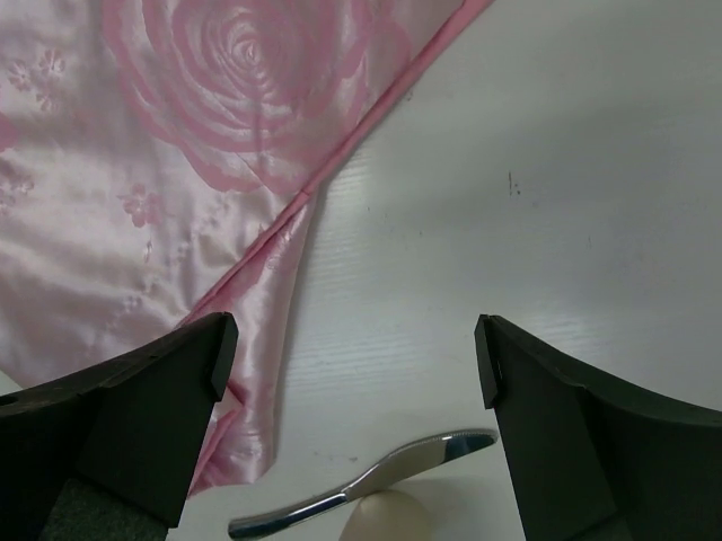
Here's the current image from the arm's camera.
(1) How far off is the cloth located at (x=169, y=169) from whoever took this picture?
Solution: 0.259 meters.
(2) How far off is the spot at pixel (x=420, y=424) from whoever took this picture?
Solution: 0.292 meters.
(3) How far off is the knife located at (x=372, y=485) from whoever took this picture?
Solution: 0.310 meters.
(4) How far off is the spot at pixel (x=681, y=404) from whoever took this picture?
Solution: 0.076 meters.
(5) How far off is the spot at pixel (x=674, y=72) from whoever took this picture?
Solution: 0.215 meters.
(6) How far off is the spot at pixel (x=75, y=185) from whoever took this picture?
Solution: 0.271 meters.
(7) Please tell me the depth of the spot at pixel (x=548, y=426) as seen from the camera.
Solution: 0.095 meters.
